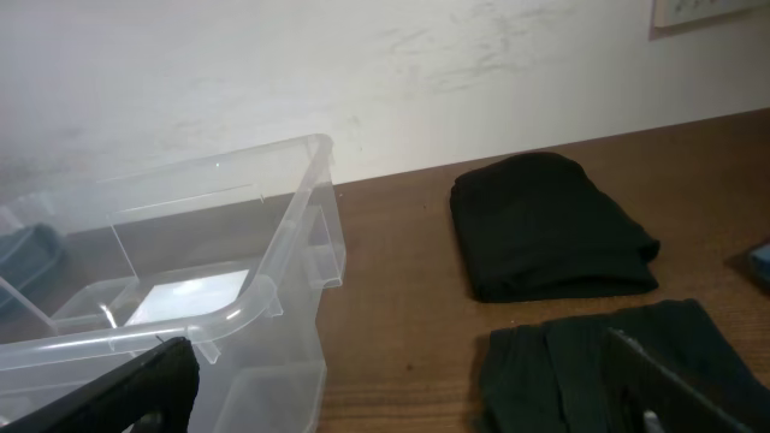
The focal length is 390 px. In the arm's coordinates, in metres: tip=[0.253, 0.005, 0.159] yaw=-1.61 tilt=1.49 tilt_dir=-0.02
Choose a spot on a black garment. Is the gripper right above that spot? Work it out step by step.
Black garment: at (551, 241)
Going straight down, the gripper lands: below the picture
Offset right in the picture ≈ 0.123 m
Offset up in the picture ≈ 0.227 m
Picture right, in the arm's axes = (cos(yaw), sin(yaw)) = (cos(-1.61), sin(-1.61)) = (-0.039, -0.999)
Picture up, in the arm's axes = (-sin(yaw), cos(yaw)) = (0.999, -0.039)
Move = offset right * picture right + offset up * picture up = 0.123 * (-0.039, -0.999) + 0.227 * (0.999, -0.039) = (0.222, -0.132) m
New position = tip + move = (0.253, 0.005) + (0.222, -0.132) = (0.475, -0.127) m
Distance to move = sqrt(0.222^2 + (-0.132)^2) = 0.258 m
Lined up (within 0.02 m)? 0.258 >= 0.02, so no
